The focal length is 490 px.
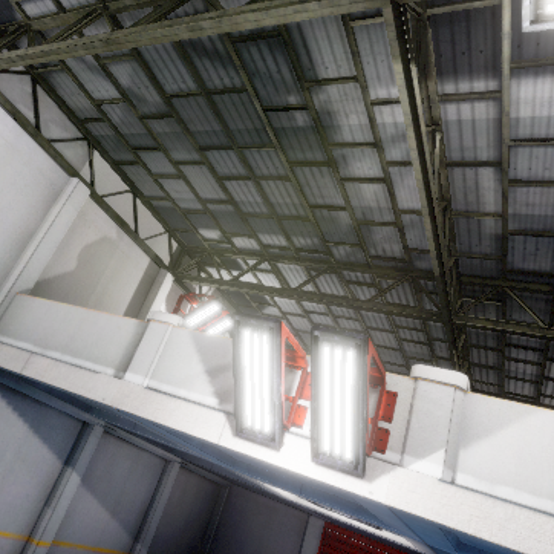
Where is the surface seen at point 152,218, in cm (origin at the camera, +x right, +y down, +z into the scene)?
(-349, -167, 1319)

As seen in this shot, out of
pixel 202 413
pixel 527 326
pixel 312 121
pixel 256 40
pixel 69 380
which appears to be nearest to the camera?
pixel 202 413

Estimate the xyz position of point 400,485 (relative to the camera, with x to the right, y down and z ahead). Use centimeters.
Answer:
(126, 216, 550)

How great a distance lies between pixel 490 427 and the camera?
5.61 metres

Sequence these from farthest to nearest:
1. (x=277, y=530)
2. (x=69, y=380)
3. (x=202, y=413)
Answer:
(x=277, y=530)
(x=69, y=380)
(x=202, y=413)

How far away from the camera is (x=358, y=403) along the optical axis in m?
5.46

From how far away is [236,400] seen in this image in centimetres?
611

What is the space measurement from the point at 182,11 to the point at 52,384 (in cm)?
621

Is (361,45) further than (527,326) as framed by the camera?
No

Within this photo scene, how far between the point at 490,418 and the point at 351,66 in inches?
197

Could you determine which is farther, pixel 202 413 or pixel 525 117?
pixel 525 117

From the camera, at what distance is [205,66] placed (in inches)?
313

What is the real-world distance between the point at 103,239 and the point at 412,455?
8757 millimetres

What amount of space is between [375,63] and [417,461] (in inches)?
206

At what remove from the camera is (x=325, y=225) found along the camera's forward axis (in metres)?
11.3

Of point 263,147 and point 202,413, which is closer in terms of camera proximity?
point 202,413

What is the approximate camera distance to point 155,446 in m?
14.1

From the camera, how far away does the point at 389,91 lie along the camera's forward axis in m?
7.34

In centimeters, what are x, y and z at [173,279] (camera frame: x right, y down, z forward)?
(-303, 1, 1396)

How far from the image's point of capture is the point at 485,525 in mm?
5107

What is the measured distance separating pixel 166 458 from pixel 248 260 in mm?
6340

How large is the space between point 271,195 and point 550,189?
5230 mm

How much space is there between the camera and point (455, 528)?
5173 mm
